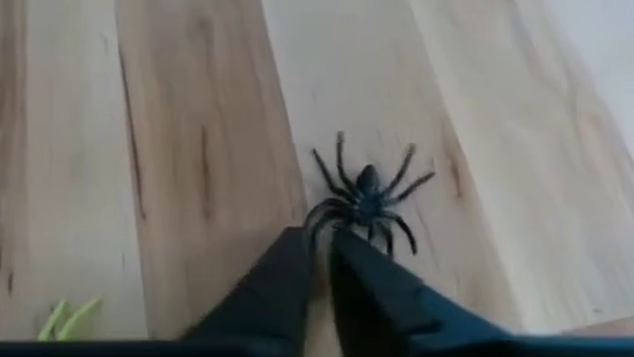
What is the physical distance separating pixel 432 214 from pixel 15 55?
107 mm

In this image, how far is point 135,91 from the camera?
0.104 meters

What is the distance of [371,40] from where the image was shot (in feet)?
0.350

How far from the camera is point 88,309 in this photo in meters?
0.086

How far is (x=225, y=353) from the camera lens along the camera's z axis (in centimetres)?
3.4

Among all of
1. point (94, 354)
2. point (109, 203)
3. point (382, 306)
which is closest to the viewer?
point (94, 354)

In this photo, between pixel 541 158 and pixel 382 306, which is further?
pixel 541 158

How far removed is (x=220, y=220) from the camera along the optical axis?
9.3 centimetres

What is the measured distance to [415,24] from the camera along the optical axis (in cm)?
10.9

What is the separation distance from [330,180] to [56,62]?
0.241 ft

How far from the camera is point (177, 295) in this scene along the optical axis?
88 millimetres

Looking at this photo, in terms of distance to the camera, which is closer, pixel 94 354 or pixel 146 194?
pixel 94 354

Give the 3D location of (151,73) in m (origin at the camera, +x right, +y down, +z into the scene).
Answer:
(-0.041, -0.026, 0.106)

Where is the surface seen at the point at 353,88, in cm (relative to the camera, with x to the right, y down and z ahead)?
(0.8, -2.1, 10.3)

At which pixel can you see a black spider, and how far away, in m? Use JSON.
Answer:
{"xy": [365, 206], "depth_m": 0.097}

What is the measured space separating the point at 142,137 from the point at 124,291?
1.38 inches

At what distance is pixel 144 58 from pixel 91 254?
0.162 ft

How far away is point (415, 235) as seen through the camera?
0.096 meters
